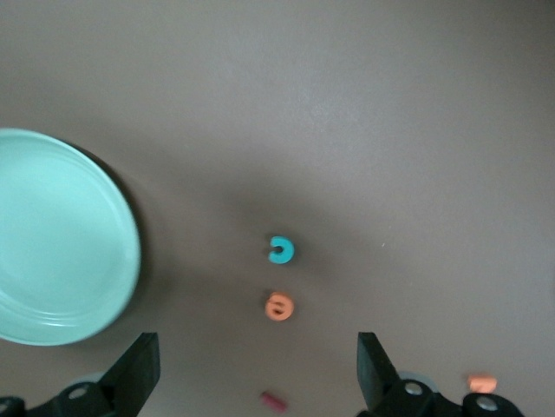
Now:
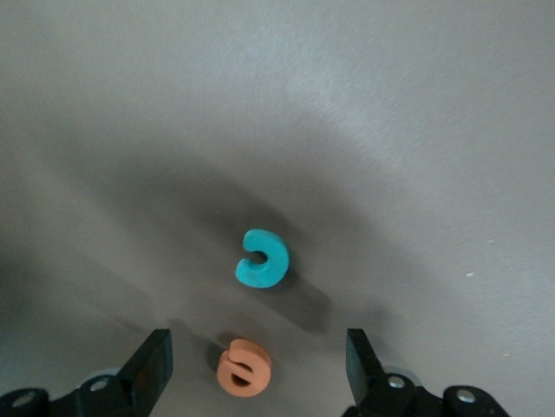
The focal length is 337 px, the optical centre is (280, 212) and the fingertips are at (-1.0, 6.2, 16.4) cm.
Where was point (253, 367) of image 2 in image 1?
[283, 304]
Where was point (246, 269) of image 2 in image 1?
[274, 255]
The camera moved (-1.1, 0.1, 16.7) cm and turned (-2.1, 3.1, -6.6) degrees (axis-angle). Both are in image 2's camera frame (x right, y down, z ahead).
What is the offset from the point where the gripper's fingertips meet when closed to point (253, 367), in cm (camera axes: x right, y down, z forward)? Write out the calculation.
Match in image 1: (283, 304)
Lens distortion: small
Without the rotation = (283, 304) rotated by (2.1, -3.1, 6.6) degrees = (255, 290)
Shift in y = 290 - 367 = -77 px
Pixels from centre = 290 - 212 = 78 px
Depth = (focal length * move down - pixels from centre * move ahead) / shift = (337 * 0.1 - 78 * 16.7) / (-77) = (33.7 - 1302.6) / (-77) = -1268.9 / (-77) = 16.5 cm
Right of the camera = (x - centre x) * depth / focal length = (253 - 280) * 16.5 / 337 = -1.3 cm
Down from the camera = (y - centre y) * depth / focal length = (367 - 212) * 16.5 / 337 = 7.6 cm
Offset = (right, down, depth) - fingertips = (-1.3, 7.6, 16.5) - (-1.0, 6.2, 16.4) = (-0.3, 1.4, 0.1) cm
Between the fingers? maybe
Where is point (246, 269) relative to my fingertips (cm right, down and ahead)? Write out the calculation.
Match in image 1: (274, 255)
Lens distortion: small, but the parallax is too slight for a reliable depth
Depth by eye ≈ 14.8 cm
Right of the camera = (x - centre x) * depth / focal length = (246 - 280) * 14.8 / 337 = -1.5 cm
Down from the camera = (y - centre y) * depth / focal length = (269 - 212) * 14.8 / 337 = 2.5 cm
Offset = (right, down, depth) - fingertips = (-1.5, 2.5, 14.8) - (-1.0, 6.2, 16.4) = (-0.5, -3.7, -1.6) cm
Between the fingers? no
